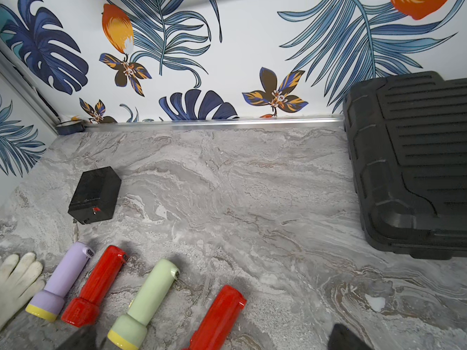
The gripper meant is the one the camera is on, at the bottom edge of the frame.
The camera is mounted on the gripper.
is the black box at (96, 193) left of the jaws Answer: Yes
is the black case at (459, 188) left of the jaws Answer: No
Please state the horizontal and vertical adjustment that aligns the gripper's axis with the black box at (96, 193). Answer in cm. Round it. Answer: Left: 23 centimetres, down: 10 centimetres
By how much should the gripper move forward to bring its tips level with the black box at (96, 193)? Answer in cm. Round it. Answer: ~36 centimetres
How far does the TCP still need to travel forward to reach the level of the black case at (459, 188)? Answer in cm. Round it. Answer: ~18 centimetres
